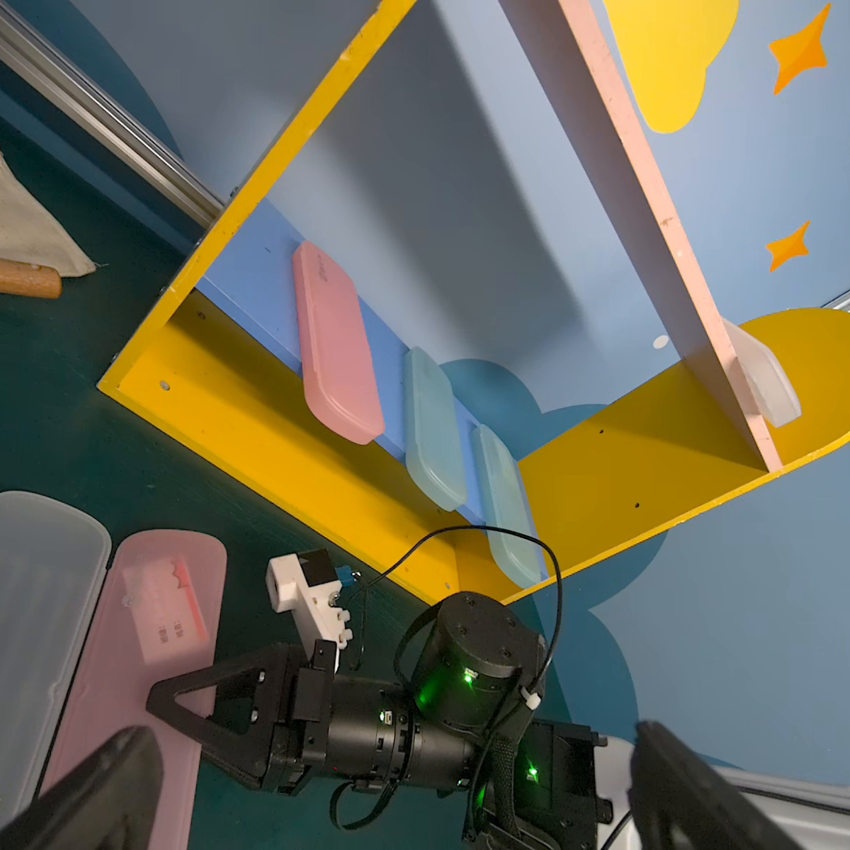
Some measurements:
- fingertip plane to the pink case at pixel column 336, row 373 (mm): 301
- L/R of the pink case at pixel column 336, row 373 w.r.t. gripper: left
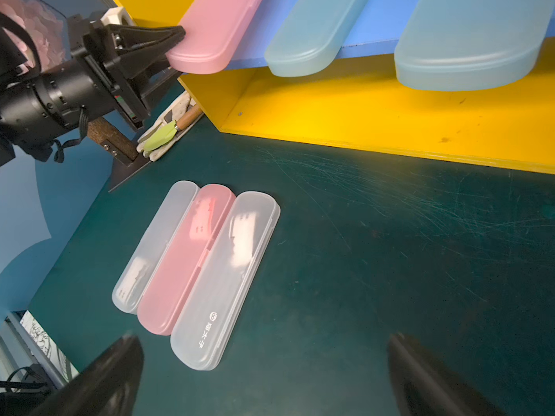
- fingertip plane to the pink case at pixel column 178, row 270 (mm): 244
- L/R of the pink case at pixel column 178, row 270 w.r.t. gripper: left
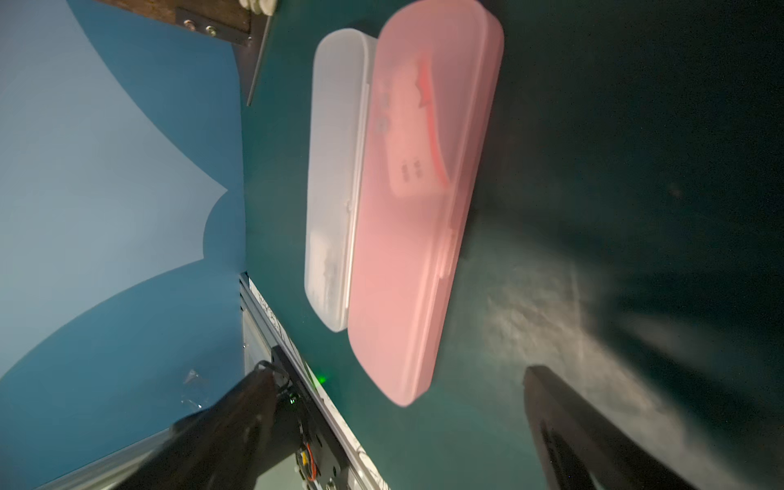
- fingertip plane to the pink case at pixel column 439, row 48 (mm): 85
- L/R of the pink case w.r.t. gripper: right
